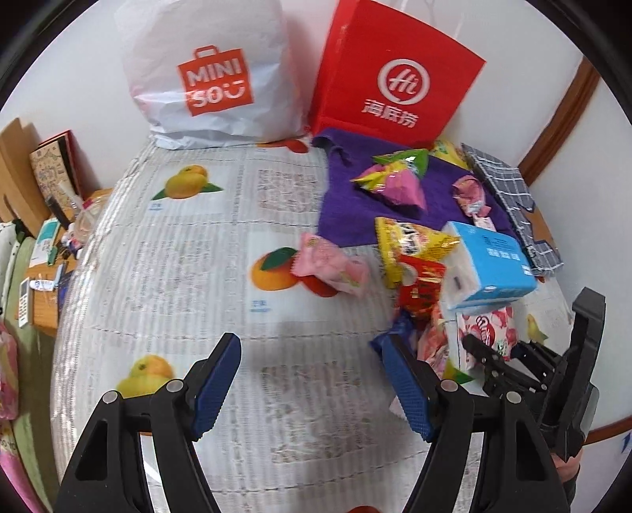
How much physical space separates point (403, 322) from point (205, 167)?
0.972ft

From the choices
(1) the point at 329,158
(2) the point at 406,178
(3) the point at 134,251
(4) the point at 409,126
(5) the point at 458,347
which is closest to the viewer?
(3) the point at 134,251

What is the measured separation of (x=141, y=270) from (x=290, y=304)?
0.468 ft

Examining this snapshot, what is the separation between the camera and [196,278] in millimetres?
195

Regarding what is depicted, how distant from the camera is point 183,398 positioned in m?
0.07

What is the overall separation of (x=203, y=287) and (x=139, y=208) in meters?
0.14

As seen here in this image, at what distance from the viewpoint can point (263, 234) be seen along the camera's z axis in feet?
0.77

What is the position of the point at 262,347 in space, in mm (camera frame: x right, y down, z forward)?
(-38, 56, 177)

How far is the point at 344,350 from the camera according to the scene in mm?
190

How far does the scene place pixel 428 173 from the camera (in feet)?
1.28

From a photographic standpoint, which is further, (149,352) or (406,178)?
(406,178)

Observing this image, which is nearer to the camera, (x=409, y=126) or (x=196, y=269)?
(x=196, y=269)

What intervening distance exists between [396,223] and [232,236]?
0.16 metres

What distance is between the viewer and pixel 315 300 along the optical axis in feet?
0.69

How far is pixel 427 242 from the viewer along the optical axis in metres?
0.22

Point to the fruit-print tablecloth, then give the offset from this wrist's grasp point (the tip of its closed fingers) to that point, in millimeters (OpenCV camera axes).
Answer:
(178, 276), offset (-117, -33, 60)

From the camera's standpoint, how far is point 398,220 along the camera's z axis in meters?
0.23

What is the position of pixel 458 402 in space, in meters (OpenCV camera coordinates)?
(0.048, 0.042, 0.061)
